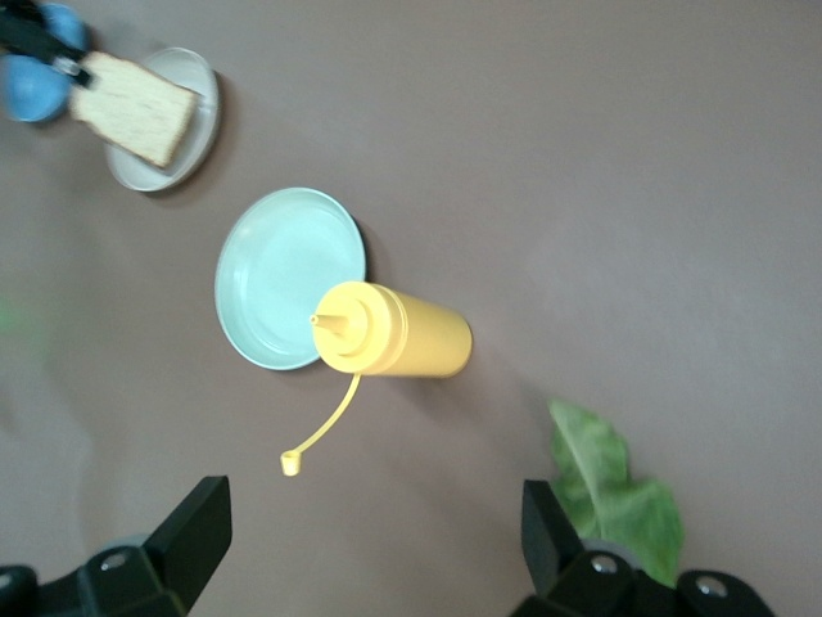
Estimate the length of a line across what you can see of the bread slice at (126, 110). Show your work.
Physical size ~ 10.5 cm
Edge pixels: (111, 141), (147, 70)
Apparent size = sqrt((147 - 111)**2 + (141 - 70)**2) = 80 px
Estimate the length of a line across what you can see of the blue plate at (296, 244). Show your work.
Physical size ~ 19.7 cm
Edge pixels: (241, 353), (330, 196)
Apparent size = sqrt((330 - 241)**2 + (353 - 196)**2) = 180 px
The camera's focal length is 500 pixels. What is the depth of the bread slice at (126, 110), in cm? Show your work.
Depth = focal length * physical size / apparent size = 500 * 10.5 / 80 = 65.6 cm
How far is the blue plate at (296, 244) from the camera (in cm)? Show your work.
Depth = focal length * physical size / apparent size = 500 * 19.7 / 180 = 54.7 cm
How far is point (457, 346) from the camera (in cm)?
43.5
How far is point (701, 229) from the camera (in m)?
0.396
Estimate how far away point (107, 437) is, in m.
0.657
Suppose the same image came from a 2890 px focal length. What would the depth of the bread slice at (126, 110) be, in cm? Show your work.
Depth = focal length * physical size / apparent size = 2890 * 10.5 / 80 = 379.3 cm
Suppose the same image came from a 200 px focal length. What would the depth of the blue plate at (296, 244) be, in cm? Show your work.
Depth = focal length * physical size / apparent size = 200 * 19.7 / 180 = 21.9 cm
